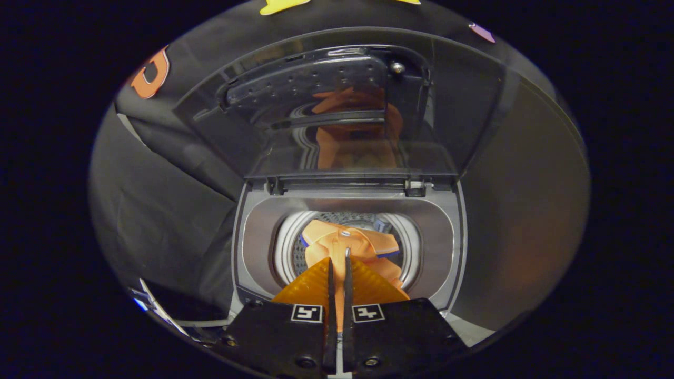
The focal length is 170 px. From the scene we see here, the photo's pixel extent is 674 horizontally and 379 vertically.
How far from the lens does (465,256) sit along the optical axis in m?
0.164

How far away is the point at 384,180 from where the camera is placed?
0.229 m

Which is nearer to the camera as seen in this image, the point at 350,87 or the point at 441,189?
the point at 350,87

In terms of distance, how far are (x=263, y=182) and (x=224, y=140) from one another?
0.422ft

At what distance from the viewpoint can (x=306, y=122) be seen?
14.9 centimetres

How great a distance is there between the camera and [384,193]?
23.2 centimetres

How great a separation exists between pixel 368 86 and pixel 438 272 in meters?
0.266

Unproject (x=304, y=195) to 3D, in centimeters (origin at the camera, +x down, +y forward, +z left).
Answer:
(0.6, 27.0, 6.0)

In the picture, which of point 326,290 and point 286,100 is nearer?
point 326,290

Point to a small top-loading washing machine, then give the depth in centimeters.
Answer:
(252, 231), 27.2 centimeters

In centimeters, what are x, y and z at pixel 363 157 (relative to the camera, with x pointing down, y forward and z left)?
(-4.6, 19.7, -2.6)

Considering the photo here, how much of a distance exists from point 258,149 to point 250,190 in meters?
0.135

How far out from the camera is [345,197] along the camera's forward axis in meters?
0.249

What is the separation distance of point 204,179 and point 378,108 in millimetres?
1028

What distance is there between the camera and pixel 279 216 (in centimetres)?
32.4

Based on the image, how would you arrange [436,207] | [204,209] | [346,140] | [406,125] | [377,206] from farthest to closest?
[204,209] > [377,206] > [436,207] > [346,140] > [406,125]

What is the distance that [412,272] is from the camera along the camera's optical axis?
0.754 feet

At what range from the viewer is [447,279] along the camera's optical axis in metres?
0.165

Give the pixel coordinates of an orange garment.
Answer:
(363,241)
